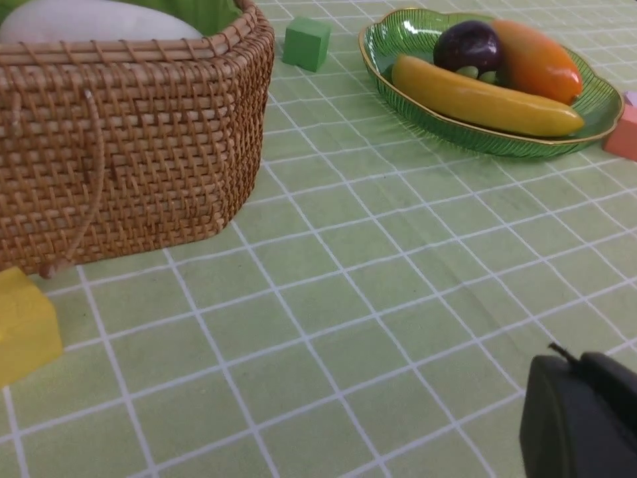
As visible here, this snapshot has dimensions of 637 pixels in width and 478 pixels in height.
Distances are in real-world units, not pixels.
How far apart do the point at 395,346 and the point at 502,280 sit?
0.111 meters

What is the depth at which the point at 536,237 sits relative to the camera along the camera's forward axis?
457 mm

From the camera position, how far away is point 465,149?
530mm

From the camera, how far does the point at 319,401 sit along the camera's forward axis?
304 millimetres

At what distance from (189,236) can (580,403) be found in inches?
11.75

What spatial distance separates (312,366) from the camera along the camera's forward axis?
0.321m

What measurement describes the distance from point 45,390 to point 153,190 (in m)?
0.111

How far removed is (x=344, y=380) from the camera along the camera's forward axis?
317 millimetres

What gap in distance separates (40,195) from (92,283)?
6.2cm

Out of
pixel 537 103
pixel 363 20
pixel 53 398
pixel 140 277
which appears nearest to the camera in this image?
pixel 53 398

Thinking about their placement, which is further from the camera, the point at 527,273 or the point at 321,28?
the point at 321,28

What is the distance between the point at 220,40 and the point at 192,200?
0.295 ft

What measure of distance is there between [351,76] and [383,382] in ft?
1.219

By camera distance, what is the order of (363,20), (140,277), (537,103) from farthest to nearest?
(363,20) → (537,103) → (140,277)

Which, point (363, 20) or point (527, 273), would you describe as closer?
point (527, 273)

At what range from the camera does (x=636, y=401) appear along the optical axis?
0.094 m

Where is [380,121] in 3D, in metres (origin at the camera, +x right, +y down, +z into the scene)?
(0.057, -0.107, 0.547)

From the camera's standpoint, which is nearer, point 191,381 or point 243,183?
point 191,381

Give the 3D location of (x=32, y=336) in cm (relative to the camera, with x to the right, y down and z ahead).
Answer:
(-13.0, 4.4, 27.7)

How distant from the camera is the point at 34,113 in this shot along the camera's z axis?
26.5cm

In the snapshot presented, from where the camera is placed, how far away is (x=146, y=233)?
1.124ft

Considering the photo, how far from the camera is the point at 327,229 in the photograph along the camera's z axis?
41.4 centimetres

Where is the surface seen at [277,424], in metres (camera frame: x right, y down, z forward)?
(-0.020, 0.090, 0.290)
